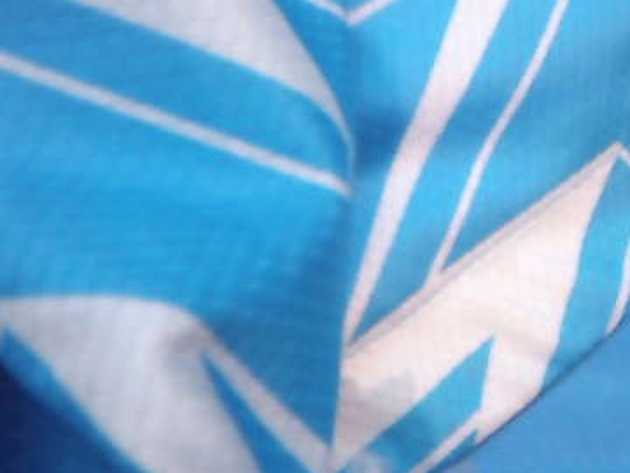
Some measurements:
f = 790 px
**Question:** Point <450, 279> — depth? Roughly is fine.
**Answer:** approx. 6 in

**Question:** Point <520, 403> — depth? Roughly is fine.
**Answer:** approx. 6 in

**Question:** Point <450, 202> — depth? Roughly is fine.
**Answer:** approx. 6 in

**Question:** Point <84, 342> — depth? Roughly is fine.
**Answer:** approx. 4 in

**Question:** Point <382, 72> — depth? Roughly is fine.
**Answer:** approx. 6 in

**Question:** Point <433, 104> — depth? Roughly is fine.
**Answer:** approx. 6 in

